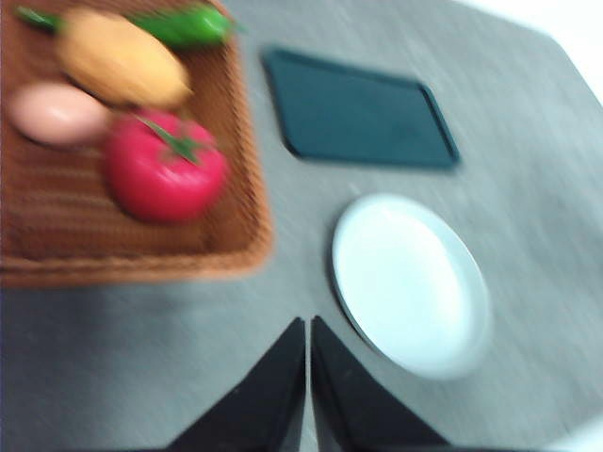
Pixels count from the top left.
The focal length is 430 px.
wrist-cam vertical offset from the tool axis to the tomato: 0.7 centimeters up
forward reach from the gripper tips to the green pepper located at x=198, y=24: 30.5 centimeters
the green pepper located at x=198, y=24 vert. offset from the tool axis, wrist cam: 10.5 centimeters up
